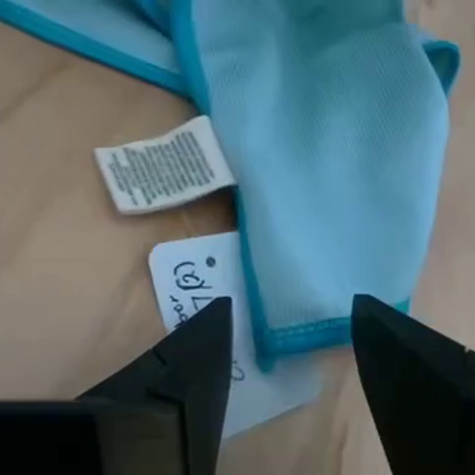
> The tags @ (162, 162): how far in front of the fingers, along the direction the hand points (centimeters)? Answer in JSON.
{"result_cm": 2.1}
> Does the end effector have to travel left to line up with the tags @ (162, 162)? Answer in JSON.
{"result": true}
